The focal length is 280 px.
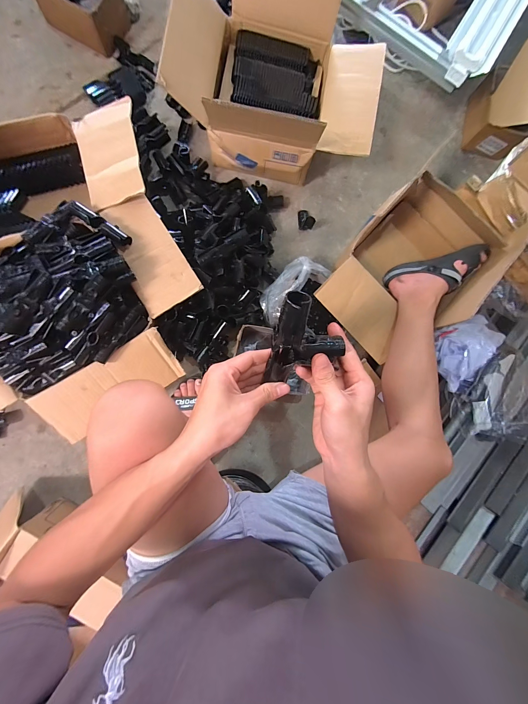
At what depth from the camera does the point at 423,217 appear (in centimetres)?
79.9

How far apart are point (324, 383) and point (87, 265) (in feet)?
1.696

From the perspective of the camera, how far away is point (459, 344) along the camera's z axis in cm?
71.4

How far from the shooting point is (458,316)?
60.5 cm

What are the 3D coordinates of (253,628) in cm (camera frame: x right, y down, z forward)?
(-1.0, 27.0, 27.0)

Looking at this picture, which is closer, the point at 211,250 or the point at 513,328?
the point at 211,250

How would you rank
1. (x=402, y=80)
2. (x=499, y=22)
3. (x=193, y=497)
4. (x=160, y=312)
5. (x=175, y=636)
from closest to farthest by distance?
(x=175, y=636) < (x=193, y=497) < (x=160, y=312) < (x=499, y=22) < (x=402, y=80)

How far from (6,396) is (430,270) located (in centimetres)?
98.0

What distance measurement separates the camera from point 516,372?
28.20 inches

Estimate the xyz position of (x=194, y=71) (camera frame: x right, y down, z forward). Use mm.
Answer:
(-159, -645, 636)

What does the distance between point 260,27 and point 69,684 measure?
1206 millimetres

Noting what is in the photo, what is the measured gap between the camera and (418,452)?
53.4cm

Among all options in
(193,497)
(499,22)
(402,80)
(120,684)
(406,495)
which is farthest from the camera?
(402,80)

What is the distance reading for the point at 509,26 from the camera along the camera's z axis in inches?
27.56

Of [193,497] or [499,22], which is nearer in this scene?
[193,497]

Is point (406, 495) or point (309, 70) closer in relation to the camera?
point (406, 495)

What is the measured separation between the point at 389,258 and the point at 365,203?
21.3 cm

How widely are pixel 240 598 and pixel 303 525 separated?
0.222 metres

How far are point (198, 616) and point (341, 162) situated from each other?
41.47 inches

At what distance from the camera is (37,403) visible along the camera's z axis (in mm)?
585

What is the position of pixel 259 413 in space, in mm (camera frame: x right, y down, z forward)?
(-11, 171, 772)

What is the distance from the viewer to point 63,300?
1.702 feet

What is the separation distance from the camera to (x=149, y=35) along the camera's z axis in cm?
81.2
